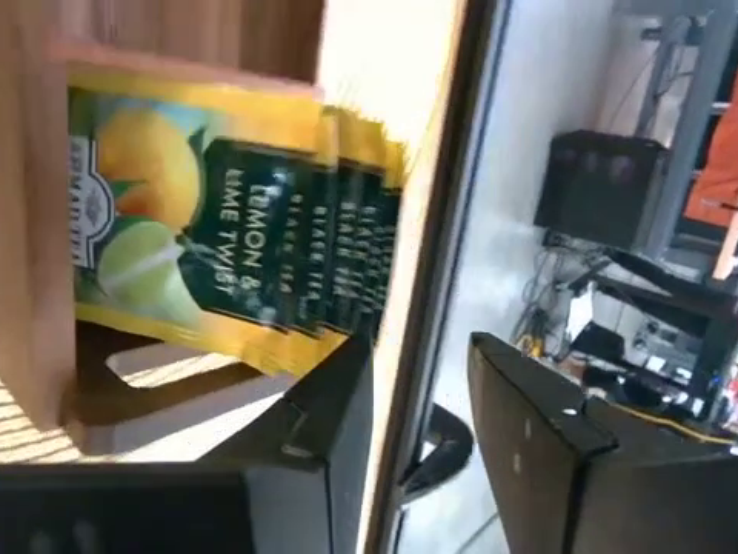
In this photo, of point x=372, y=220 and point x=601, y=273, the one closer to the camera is point x=372, y=220.
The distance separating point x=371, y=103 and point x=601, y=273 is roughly 2.96 meters.
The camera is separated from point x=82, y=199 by 0.12 meters.
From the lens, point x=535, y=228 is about 2.38 meters away.
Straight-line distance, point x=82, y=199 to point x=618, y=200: 2.34 meters.
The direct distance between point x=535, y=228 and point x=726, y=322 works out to 1.07 meters.
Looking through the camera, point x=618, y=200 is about 2.13 meters away.
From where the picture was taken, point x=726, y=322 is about 2.41 meters away.
